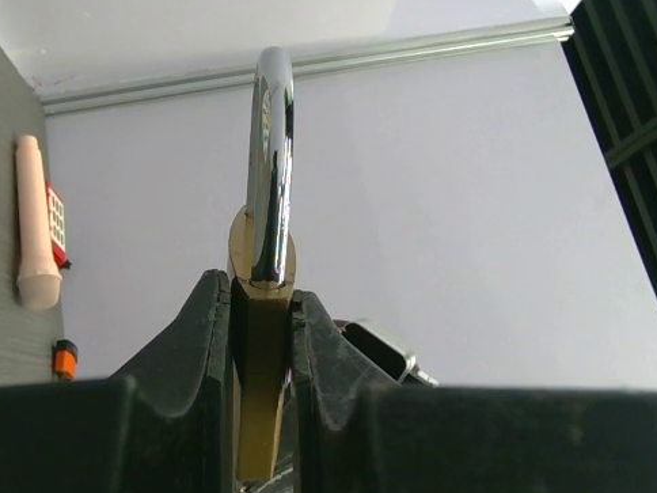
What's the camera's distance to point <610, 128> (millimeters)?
2788 millimeters
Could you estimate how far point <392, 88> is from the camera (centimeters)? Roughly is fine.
104 centimeters
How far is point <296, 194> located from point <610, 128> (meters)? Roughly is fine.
2.32 meters
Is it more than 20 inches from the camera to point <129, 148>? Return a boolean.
true
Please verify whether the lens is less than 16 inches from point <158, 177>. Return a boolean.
false
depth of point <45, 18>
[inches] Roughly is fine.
29 inches
